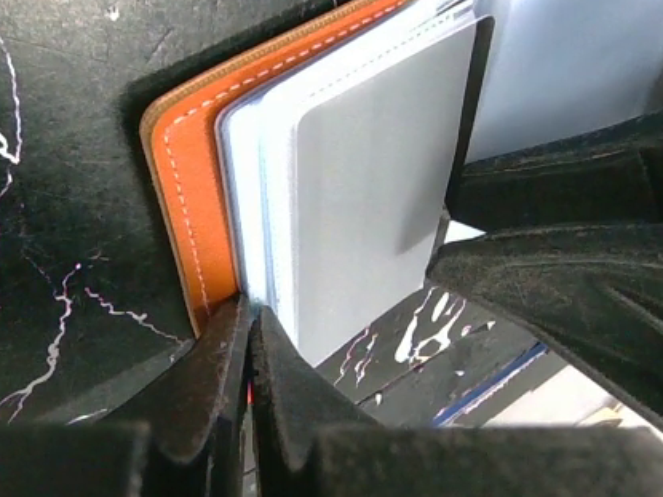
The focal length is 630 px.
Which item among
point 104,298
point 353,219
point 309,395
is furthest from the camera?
point 353,219

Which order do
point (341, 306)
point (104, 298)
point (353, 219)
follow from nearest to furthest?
point (104, 298), point (353, 219), point (341, 306)

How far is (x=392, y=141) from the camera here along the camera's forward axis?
0.446 feet

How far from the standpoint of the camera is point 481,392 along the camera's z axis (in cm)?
36.0

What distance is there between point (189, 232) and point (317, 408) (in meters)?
0.045

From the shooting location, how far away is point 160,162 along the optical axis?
0.101 meters

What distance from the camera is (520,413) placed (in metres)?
0.460

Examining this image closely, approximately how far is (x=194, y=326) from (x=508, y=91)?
3.61 inches

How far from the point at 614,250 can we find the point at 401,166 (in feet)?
0.153

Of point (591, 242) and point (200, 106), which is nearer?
point (200, 106)

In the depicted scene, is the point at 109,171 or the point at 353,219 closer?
the point at 109,171

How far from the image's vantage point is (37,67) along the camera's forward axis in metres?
0.084

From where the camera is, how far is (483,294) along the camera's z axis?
157mm

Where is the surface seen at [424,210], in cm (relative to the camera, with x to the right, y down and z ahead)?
(2.3, -1.0, 16.5)

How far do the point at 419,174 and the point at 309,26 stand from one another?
54 mm

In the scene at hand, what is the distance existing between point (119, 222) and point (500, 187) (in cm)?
9.8

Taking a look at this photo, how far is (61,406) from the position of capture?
130 millimetres

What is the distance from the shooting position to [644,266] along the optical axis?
133mm

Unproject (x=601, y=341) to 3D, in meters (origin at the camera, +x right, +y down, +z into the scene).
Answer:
(0.064, 0.022, 0.158)

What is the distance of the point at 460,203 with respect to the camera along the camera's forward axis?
17.1 cm

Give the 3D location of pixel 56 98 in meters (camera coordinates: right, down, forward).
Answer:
(-0.041, -0.022, 0.089)

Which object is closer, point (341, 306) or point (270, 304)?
point (270, 304)

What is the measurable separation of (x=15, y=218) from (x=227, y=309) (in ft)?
0.166
